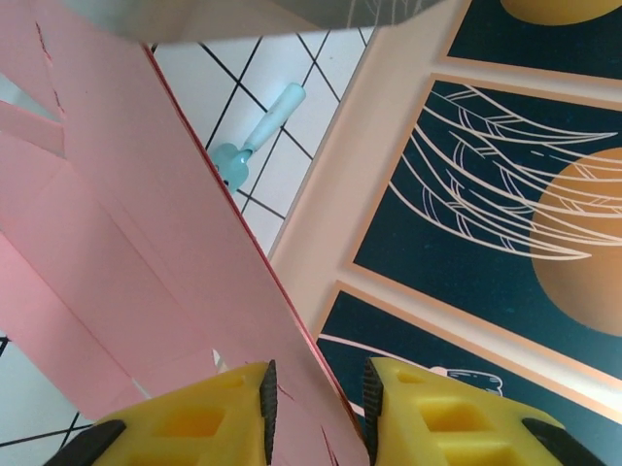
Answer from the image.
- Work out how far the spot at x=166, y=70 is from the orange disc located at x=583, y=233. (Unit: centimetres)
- 49.2 cm
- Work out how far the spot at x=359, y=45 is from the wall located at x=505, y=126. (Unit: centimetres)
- 24.6 cm
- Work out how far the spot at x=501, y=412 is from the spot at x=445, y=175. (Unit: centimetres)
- 51.6 cm
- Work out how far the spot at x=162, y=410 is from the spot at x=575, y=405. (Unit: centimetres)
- 50.0 cm
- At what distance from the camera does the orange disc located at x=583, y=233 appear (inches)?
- 18.0 in
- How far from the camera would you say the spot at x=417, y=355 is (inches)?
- 19.6 in
